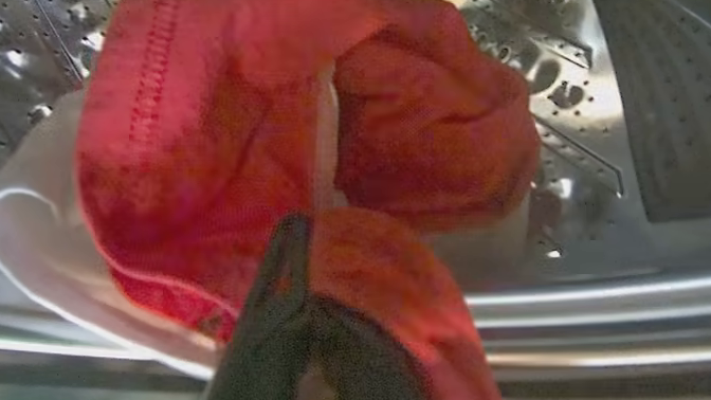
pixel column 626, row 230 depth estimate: 22.0 centimeters.
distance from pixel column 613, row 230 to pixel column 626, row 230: 0.5 centimeters.
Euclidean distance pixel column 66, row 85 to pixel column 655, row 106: 25.9 centimeters.
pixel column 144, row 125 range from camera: 11.3 centimeters.
